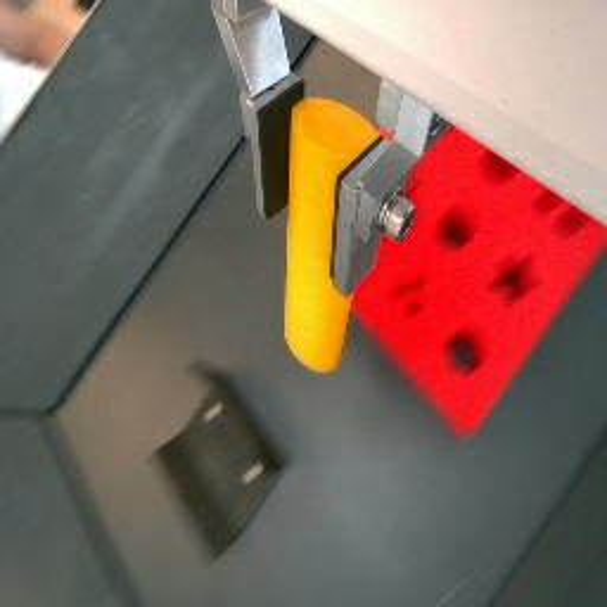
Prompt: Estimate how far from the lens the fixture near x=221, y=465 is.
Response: 44.3 cm.

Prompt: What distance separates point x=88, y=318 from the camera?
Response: 52.1 cm.

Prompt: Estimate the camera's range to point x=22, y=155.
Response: 46.6 cm.

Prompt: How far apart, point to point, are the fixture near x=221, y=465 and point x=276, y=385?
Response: 9.7 cm.

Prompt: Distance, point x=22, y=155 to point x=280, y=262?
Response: 34.4 cm.

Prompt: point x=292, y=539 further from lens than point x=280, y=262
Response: No.

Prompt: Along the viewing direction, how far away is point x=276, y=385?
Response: 45.2 cm.

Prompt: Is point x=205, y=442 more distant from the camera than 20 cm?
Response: Yes.

